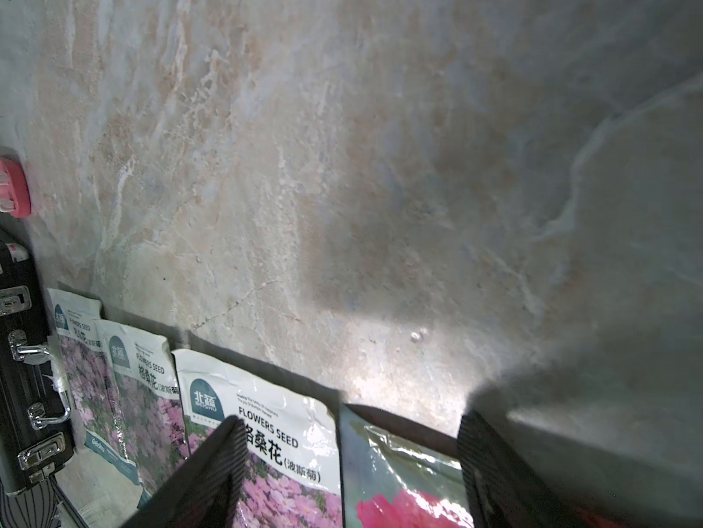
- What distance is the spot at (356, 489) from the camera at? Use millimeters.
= 125
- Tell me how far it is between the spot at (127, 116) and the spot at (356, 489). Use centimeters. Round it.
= 21
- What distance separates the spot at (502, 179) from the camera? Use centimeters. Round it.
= 8
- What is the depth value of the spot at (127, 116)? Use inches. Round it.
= 6
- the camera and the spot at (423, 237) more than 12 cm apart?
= No
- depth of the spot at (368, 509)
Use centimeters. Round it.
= 12
